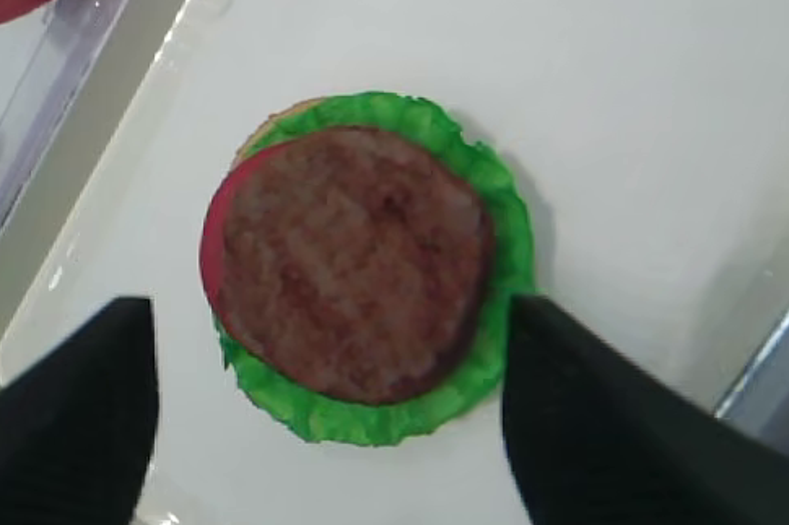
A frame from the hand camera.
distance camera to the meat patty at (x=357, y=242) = 25 cm.
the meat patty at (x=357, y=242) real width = 9 cm.
